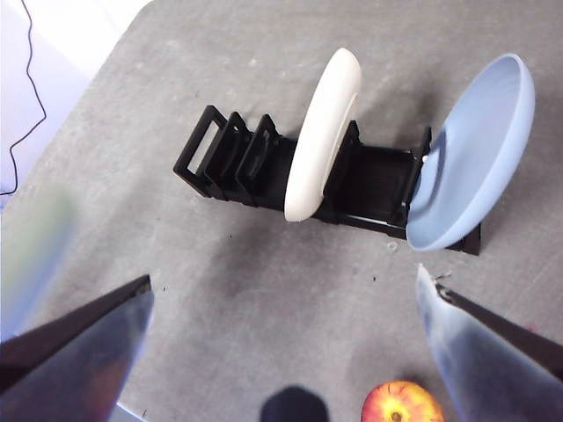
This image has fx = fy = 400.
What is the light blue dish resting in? A black rack
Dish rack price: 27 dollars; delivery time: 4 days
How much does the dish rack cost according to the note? The dish rack costs 27 dollars.
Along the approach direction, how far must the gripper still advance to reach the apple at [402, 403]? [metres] About 0.143 meters, forward only.
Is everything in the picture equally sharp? No, the pale object at the left edge is very blurry, while the rack and dishes are clearer.
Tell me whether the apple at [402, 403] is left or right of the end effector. My answer: right.
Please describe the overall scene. A black rack stands on a grey surface, holding a cream-coloured dish and a light blue dish upright. A red and yellow apple lies near the bottom edge, between the gripper's fingers. A blurry pale object is at the left, and a thin dark cable runs across a white area in the top left corner.
